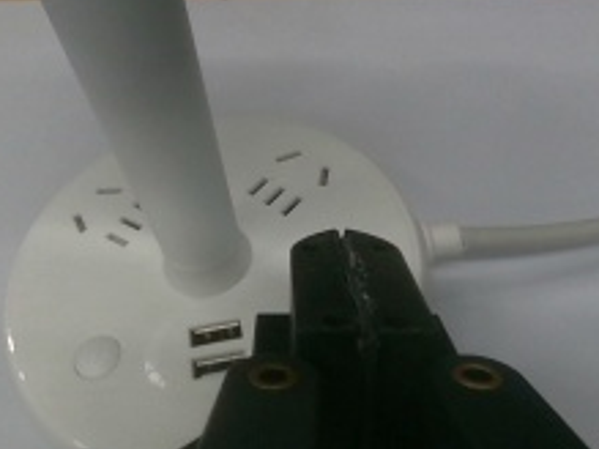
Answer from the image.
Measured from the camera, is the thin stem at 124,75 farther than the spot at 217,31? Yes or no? No
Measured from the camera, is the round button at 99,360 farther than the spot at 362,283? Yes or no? Yes
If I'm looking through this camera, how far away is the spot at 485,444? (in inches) 2.4
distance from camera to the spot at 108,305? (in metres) 0.156
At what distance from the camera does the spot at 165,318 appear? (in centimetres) 15.2
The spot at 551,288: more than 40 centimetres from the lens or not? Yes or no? No
